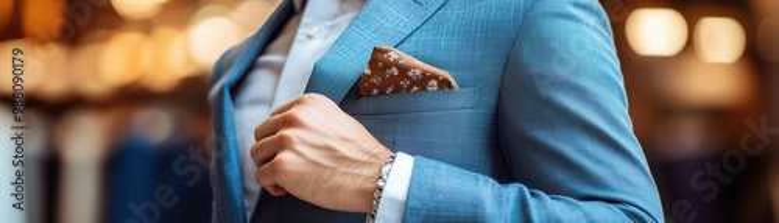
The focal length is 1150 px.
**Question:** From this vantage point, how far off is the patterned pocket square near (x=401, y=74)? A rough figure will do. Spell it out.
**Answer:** Forty-one inches

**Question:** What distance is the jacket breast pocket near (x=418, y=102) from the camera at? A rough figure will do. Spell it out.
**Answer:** Forty-one inches

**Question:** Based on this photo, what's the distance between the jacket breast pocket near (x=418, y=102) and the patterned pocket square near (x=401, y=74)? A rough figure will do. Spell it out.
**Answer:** One inch

